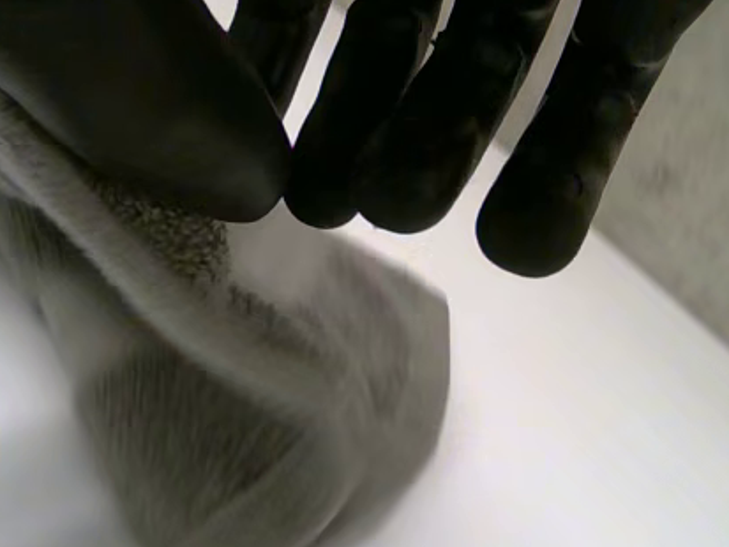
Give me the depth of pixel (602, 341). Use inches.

Approximately 19.1 in.

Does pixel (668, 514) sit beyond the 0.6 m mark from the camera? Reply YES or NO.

NO.

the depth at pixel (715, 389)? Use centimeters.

Approximately 54.9 cm.

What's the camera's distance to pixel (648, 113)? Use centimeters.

Approximately 63.5 cm.

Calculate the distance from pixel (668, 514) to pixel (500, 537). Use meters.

Approximately 0.131 m.

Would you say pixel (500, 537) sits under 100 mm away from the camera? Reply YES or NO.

NO.

